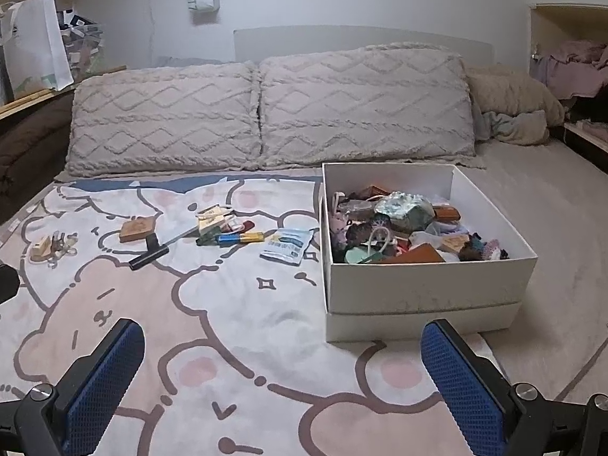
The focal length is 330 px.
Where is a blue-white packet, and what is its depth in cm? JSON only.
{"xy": [288, 245], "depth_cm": 54.9}
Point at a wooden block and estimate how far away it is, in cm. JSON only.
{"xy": [137, 229], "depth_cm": 62.7}
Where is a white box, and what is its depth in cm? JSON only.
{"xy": [420, 285], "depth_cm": 33.0}
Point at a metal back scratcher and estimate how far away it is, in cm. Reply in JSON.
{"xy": [520, 425], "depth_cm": 5.1}
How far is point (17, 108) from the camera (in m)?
0.73
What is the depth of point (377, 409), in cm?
28.6
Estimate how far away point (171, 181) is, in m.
0.81
